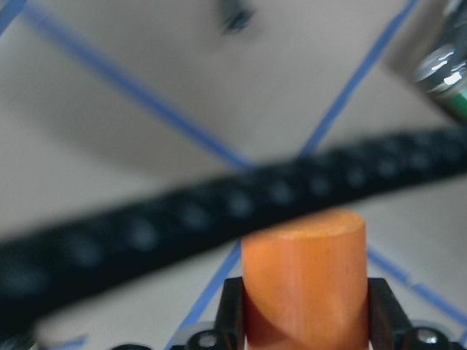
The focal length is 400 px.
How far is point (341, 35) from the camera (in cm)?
33.5
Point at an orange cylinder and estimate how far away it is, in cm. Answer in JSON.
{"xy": [306, 284], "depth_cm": 13.2}
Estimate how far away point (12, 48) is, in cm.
28.3
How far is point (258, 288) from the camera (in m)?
0.138
